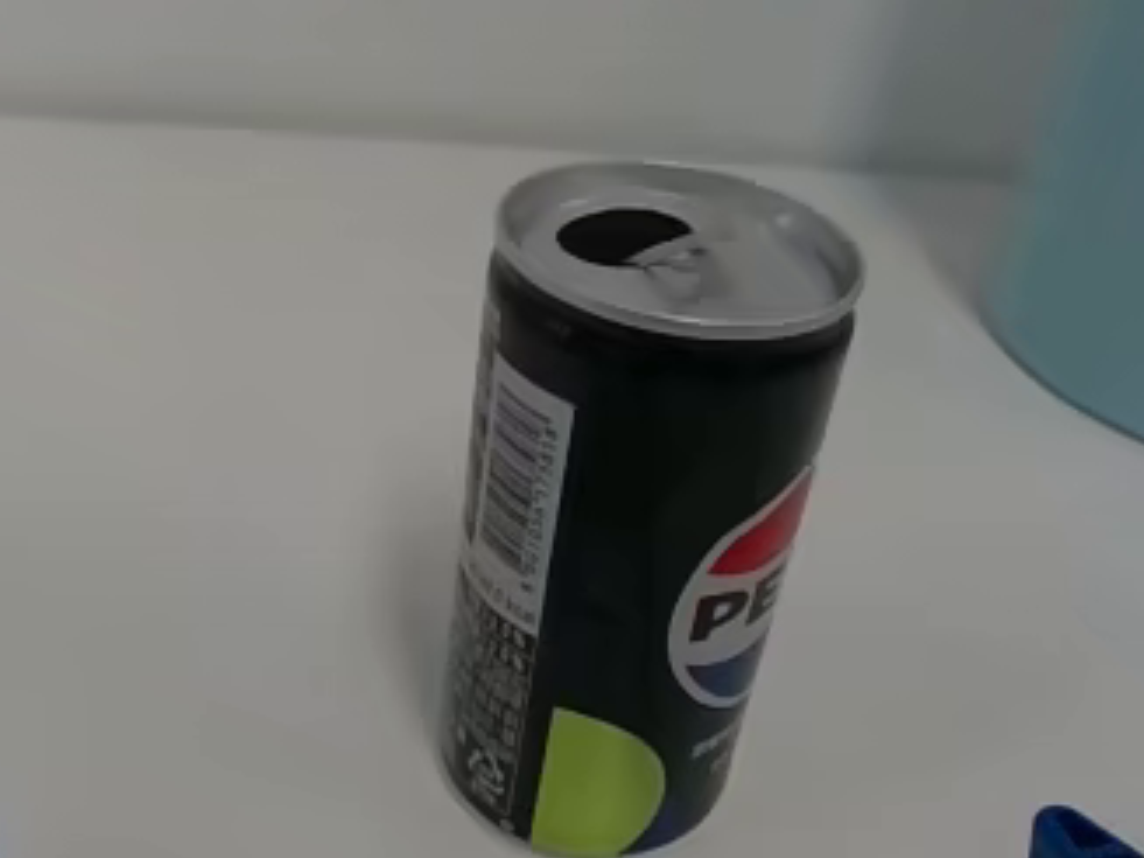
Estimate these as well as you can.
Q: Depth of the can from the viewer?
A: 180 mm.
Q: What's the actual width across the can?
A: 49 mm.
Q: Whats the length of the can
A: 114 mm.
